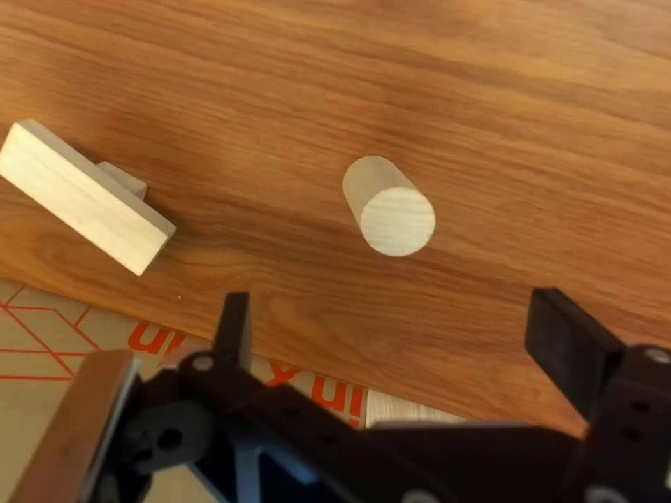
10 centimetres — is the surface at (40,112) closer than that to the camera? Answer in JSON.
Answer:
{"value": false}
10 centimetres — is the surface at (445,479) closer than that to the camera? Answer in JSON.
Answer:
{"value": true}
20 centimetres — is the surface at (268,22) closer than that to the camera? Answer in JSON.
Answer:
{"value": false}
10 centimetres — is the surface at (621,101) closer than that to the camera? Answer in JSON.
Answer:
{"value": false}
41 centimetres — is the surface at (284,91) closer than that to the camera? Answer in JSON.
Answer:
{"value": true}
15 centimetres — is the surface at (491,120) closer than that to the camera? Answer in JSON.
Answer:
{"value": false}
